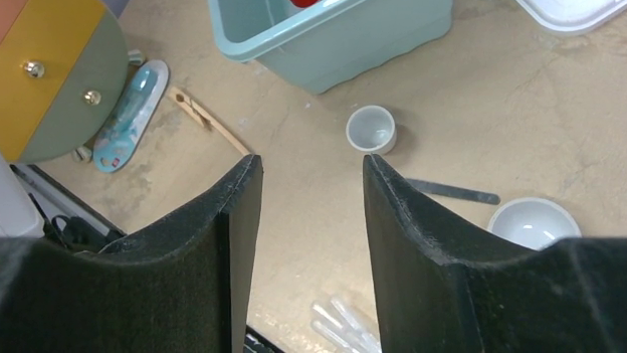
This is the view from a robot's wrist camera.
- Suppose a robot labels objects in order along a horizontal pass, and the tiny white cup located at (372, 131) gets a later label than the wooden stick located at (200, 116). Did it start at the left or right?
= left
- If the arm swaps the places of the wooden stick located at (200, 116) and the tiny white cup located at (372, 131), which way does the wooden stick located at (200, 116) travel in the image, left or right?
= right
